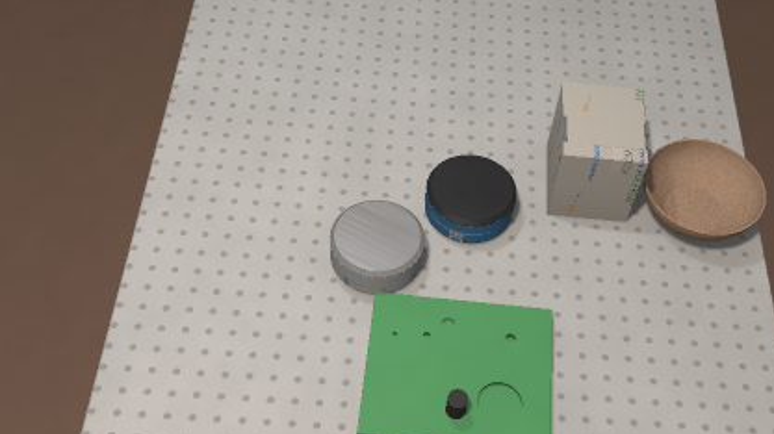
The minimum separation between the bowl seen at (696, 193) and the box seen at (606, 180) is 1.0 centimeters.
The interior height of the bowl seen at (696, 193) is 3.7 centimeters.
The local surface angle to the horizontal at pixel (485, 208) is 1°.
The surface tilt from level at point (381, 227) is 0°.
